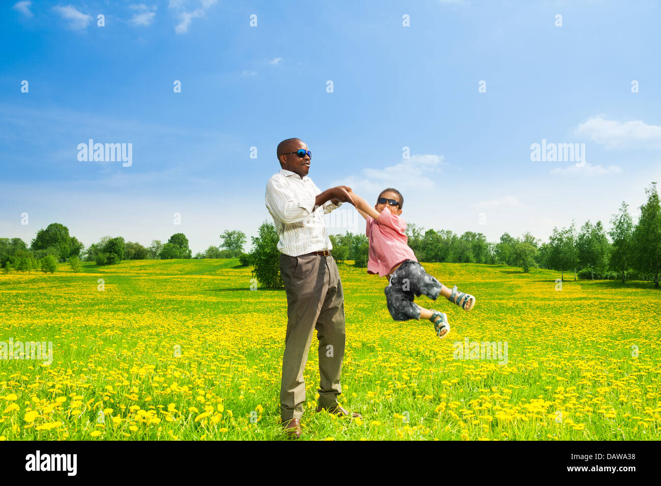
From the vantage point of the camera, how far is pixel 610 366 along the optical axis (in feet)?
24.0

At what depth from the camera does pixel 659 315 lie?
18.3m

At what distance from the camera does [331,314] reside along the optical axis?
4.40 m

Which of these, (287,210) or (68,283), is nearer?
(287,210)

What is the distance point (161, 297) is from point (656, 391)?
27.8 metres

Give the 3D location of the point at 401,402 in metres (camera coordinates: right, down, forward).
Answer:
(0.90, 2.01, 5.28)

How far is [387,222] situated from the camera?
116 inches

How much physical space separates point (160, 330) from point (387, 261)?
37.6 ft

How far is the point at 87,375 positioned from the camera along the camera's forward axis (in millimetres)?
6387

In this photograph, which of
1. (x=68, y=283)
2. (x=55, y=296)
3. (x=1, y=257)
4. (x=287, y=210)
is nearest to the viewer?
(x=287, y=210)

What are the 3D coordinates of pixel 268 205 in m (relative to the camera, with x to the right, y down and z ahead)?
(-0.60, -0.36, 4.03)

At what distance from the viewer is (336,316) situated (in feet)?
14.5

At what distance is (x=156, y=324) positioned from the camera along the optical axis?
14.5m

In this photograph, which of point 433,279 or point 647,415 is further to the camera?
point 647,415

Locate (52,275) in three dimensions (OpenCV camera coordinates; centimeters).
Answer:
(-3344, 388, 5053)

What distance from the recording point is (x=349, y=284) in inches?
1528

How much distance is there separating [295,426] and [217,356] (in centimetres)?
465

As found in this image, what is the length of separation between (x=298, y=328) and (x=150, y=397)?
2333mm

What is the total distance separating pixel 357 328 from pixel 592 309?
14601 millimetres

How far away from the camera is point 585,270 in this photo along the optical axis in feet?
211

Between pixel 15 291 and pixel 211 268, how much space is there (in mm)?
38038

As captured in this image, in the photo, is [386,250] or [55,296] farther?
[55,296]

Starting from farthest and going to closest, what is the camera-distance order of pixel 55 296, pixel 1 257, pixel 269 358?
pixel 1 257
pixel 55 296
pixel 269 358
